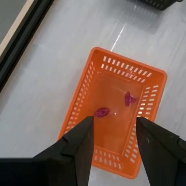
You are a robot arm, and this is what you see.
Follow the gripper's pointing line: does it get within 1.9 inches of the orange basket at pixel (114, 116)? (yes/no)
No.

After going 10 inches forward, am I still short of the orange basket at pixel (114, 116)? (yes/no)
No.

